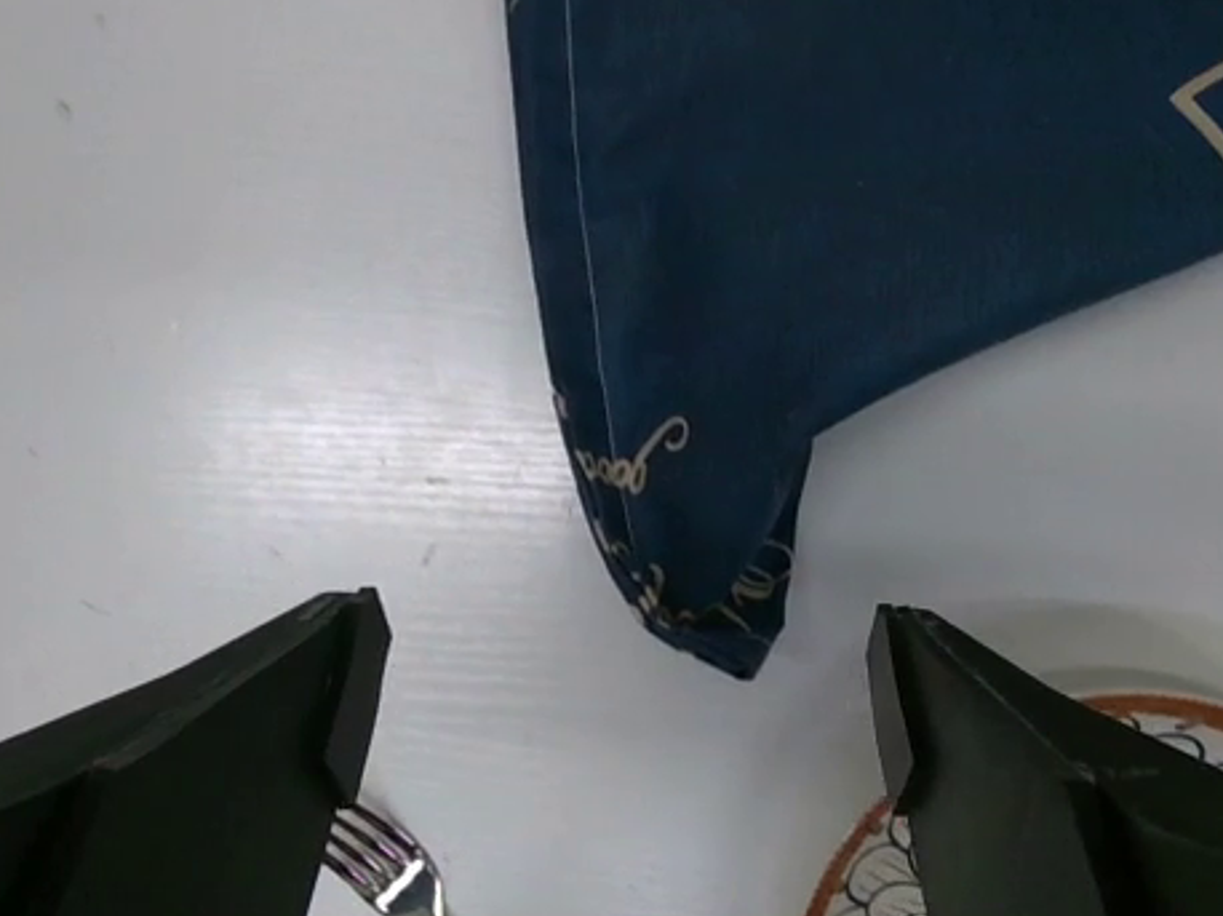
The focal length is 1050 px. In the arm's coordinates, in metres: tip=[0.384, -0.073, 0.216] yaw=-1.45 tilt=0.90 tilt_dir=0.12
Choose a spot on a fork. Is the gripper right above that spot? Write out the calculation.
Fork: pixel (375, 855)
Where the gripper would land: (644, 570)
Gap right in the picture ~ -0.091 m
Gap up in the picture ~ -0.099 m
Picture right, in the arm's axes = (cos(yaw), sin(yaw)) = (cos(-1.45), sin(-1.45)) = (0.121, -0.993)
Picture up, in the arm's axes = (-sin(yaw), cos(yaw)) = (0.993, 0.121)
Move = gap right * picture right + gap up * picture up = -0.091 * (0.121, -0.993) + (-0.099) * (0.993, 0.121) = (-0.109, 0.078) m
Target = tip + move = (0.384, -0.073) + (-0.109, 0.078) = (0.275, 0.005) m
Length of the move = sqrt((-0.109)**2 + 0.078**2) = 0.134 m
Lined up (within 0.02 m)? 0.134 >= 0.02, so no
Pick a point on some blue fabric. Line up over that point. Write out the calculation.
Blue fabric: pixel (866, 116)
Where the gripper would land: (644, 570)
Gap right in the picture ~ 0.067 m
Gap up in the picture ~ 0.140 m
Picture right, in the arm's axes = (cos(yaw), sin(yaw)) = (cos(-1.45), sin(-1.45)) = (0.121, -0.993)
Picture up, in the arm's axes = (-sin(yaw), cos(yaw)) = (0.993, 0.121)
Move = gap right * picture right + gap up * picture up = 0.067 * (0.121, -0.993) + 0.140 * (0.993, 0.121) = (0.147, -0.050) m
Target = tip + move = (0.384, -0.073) + (0.147, -0.050) = (0.531, -0.123) m
Length of the move = sqrt(0.147**2 + (-0.050)**2) = 0.155 m
Lined up to begin with (within 0.02 m)? 0.155 >= 0.02, so no
